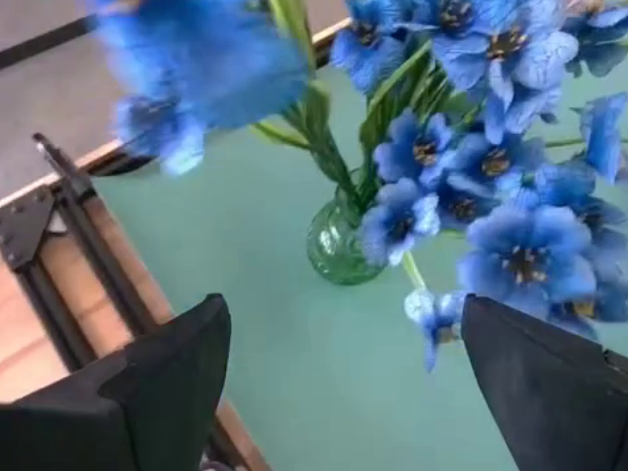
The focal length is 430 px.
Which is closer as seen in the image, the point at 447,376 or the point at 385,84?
the point at 385,84

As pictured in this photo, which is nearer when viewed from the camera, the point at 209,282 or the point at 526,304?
the point at 526,304

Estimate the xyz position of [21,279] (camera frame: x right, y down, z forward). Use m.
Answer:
(-0.260, 0.039, 0.376)

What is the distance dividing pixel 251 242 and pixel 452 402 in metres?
0.232

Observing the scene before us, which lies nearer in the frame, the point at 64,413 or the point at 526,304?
the point at 64,413

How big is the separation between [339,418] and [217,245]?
189 millimetres

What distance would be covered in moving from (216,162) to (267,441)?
0.865ft

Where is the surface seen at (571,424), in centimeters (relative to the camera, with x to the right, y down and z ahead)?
(4.2, 3.1, 6.9)

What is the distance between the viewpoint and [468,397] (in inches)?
14.89

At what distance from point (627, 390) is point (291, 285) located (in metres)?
0.345

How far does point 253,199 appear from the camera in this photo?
1.383 feet

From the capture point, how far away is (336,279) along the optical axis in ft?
1.252

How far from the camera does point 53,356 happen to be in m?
0.361

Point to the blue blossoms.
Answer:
(480, 170)

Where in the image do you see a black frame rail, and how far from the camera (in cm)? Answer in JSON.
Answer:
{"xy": [107, 263], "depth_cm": 38.5}

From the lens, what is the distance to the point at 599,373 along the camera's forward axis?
2.57 inches

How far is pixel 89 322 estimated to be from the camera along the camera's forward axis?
372 millimetres

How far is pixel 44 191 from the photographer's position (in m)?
0.400

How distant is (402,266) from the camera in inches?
16.18
